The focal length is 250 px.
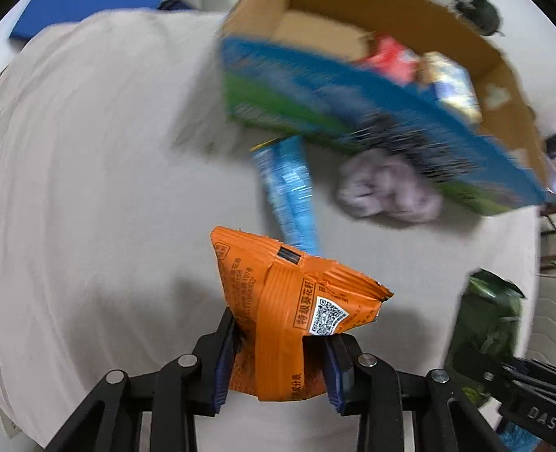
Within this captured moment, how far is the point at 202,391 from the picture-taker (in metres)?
0.059

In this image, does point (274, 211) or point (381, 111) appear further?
point (274, 211)

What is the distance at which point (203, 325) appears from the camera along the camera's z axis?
0.196 m

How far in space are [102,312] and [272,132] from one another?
0.787 ft

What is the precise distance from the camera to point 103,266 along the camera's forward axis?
191 mm

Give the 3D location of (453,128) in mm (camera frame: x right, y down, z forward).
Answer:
(125, -73, 136)

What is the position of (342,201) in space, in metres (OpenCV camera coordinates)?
(0.061, -0.024, 0.231)

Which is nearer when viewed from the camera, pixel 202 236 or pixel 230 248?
pixel 230 248

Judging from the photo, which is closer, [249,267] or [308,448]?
[249,267]

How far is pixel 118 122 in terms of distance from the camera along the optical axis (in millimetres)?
218

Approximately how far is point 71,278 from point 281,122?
0.259 m

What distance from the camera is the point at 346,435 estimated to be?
0.190 m

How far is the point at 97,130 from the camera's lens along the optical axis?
213 mm

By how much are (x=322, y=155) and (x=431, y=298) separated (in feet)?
0.630

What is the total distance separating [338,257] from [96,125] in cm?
30.2

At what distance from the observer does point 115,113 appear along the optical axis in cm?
21.9

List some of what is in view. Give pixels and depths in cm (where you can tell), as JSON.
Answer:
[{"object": "bundled lilac cloth", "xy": [388, 191], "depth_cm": 22.0}, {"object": "pale packet", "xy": [451, 86]}, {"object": "blue packet", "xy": [291, 199], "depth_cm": 21.6}, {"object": "blue mat", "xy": [83, 1]}, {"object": "cardboard box", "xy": [313, 21]}, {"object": "orange snack packet", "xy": [293, 308], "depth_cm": 8.3}]

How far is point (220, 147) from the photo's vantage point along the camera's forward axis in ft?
0.747
